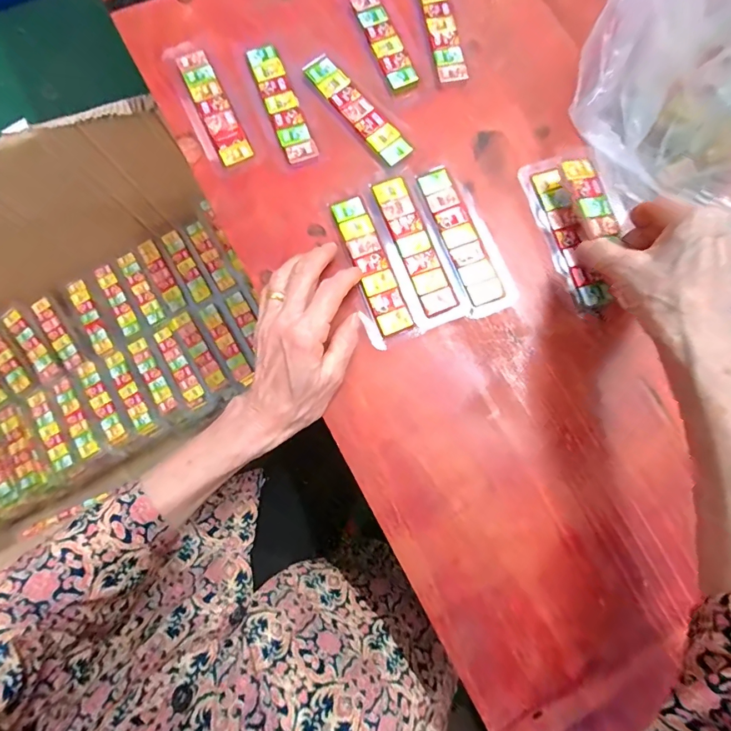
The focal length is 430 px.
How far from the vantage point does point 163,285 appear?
0.648 meters

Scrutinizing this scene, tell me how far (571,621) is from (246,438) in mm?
264

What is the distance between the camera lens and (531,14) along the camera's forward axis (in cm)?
40.4

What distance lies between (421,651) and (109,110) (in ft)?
2.016

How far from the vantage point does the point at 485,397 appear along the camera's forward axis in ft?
1.088

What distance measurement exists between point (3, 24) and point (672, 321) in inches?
79.29

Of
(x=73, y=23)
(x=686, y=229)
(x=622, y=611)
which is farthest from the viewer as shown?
(x=73, y=23)

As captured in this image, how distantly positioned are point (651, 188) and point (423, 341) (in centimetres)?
21.0

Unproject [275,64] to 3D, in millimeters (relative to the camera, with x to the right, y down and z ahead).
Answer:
(-80, -268, 384)

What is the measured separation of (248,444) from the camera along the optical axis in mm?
312

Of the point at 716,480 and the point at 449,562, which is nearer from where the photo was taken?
the point at 716,480

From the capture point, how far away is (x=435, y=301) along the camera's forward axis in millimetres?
338

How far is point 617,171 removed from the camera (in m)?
0.341

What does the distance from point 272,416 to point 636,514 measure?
11.10 inches

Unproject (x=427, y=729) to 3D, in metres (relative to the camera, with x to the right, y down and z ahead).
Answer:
(0.051, 0.298, 0.354)

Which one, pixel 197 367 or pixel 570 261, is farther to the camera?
pixel 197 367

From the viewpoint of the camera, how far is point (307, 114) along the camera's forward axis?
0.374 m

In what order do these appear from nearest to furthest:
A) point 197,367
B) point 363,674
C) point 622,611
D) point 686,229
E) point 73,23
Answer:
point 686,229 < point 622,611 < point 363,674 < point 197,367 < point 73,23

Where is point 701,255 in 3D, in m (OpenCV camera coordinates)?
(0.188, -0.062, 0.241)

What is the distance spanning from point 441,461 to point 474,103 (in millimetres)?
311

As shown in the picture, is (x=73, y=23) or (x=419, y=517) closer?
(x=419, y=517)

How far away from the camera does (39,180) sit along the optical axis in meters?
0.507

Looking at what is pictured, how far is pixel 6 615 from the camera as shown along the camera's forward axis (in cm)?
26.4
